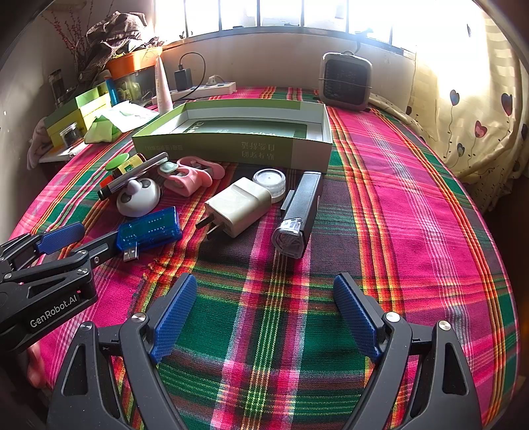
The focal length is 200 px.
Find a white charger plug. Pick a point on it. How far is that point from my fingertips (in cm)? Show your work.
Where the fingertips would meet: pixel (264, 278), depth: about 12.9 cm
White charger plug: pixel (239, 205), depth: about 14.0 cm
Ahead = object depth - fingertip depth = 14.0 - 12.9 = 1.1 cm
Right of the fingertips: about -1.7 cm
Down from the fingertips: about -4.8 cm
Distance = sqrt(ahead^2 + right^2 + down^2) = sqrt(1.1^2 + (-1.7)^2 + (-4.8)^2) = 5.2 cm
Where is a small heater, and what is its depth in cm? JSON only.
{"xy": [344, 73], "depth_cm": 32.6}
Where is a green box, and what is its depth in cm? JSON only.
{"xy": [212, 127], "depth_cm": 28.5}
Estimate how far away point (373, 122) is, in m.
0.334
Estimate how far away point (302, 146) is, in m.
0.181
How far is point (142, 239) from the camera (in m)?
0.131
